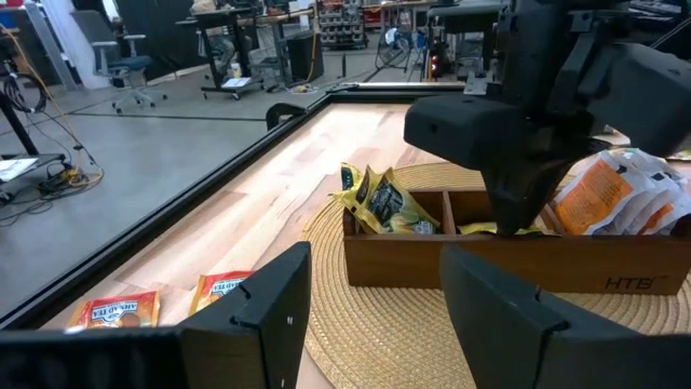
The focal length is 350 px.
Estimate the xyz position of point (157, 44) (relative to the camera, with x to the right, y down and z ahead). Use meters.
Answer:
(-2.464, -1.961, 4.462)

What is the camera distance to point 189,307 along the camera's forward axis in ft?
0.856

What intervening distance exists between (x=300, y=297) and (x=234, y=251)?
251mm

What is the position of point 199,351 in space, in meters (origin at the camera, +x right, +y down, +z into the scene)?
(-0.016, 0.017, 0.038)

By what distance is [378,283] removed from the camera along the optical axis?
262 mm

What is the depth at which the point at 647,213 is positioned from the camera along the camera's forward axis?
231 mm

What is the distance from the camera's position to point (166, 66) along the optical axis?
15.211ft

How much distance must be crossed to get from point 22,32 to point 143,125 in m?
2.439

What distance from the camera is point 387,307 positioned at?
0.805 feet

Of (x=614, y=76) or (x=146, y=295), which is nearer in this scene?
(x=614, y=76)

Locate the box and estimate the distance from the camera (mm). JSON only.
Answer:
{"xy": [518, 260], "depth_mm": 247}

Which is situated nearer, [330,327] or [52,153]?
[330,327]

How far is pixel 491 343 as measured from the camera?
0.078 metres

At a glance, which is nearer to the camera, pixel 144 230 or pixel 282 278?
pixel 282 278

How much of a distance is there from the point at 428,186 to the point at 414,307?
0.186 meters

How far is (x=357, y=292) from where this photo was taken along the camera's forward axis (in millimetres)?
261

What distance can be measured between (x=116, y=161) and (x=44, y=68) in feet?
9.949

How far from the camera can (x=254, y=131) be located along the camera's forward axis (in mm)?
3138
